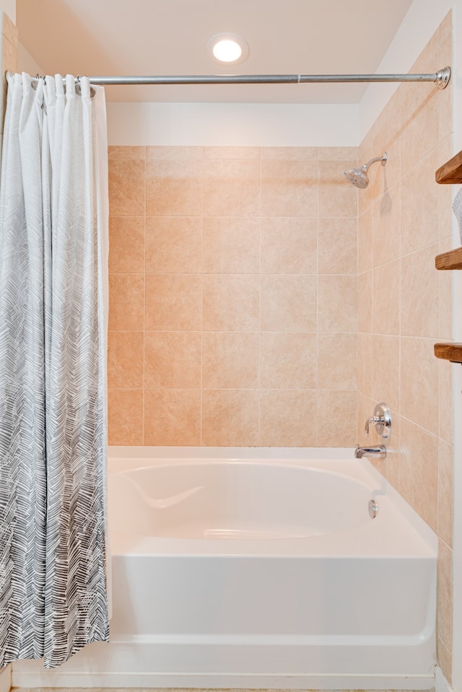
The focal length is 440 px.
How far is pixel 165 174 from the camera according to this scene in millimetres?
2393

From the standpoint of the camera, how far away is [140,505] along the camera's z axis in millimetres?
2201

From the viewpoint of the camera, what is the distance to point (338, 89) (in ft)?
7.24

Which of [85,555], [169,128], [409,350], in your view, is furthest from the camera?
[169,128]

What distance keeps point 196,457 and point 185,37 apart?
1.99 meters

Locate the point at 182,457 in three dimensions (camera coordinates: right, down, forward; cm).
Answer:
(-27, 61, 240)

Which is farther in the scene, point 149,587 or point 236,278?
point 236,278

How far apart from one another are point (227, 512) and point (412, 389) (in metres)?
1.20

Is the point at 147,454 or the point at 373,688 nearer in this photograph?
the point at 373,688

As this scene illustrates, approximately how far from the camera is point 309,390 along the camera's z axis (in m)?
2.42

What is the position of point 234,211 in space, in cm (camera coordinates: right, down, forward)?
(2, -73, 239)

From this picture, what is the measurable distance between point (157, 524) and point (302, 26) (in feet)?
7.70

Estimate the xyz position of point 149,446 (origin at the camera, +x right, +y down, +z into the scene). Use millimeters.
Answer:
(-449, 555, 2428)

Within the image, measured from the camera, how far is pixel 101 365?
1450 mm

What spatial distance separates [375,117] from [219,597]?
216 cm

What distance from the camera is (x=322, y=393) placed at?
7.94 feet

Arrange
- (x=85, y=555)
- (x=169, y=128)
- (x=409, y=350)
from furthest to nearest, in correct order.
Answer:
(x=169, y=128) > (x=409, y=350) > (x=85, y=555)

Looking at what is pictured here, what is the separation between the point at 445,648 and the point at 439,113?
5.60ft

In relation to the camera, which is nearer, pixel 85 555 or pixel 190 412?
pixel 85 555

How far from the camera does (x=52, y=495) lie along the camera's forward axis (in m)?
1.38

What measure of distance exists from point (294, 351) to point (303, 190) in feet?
2.89

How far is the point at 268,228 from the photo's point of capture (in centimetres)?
239

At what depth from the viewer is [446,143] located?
54.1 inches
